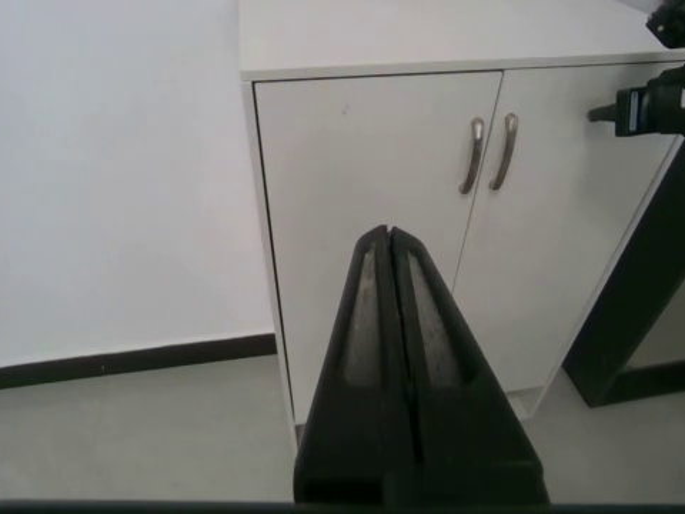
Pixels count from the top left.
Question: In this image, which is closer: point column 580, row 89 or point column 211, row 83?
Answer: Point column 580, row 89.

Question: Point column 144, row 406 from point column 608, row 431, distance?
Answer: 1169 mm.

Question: Which has more distance from the camera: point column 217, row 149 or point column 608, row 421?
Answer: Point column 608, row 421.

Question: how far away is point column 314, row 307 from the camera in this shot
Answer: 697 mm.

Question: Point column 144, row 406 — depth?
Answer: 1156 mm.

Question: Find the distance between point column 608, row 421 and point column 217, row 149.
Answer: 1147 mm.

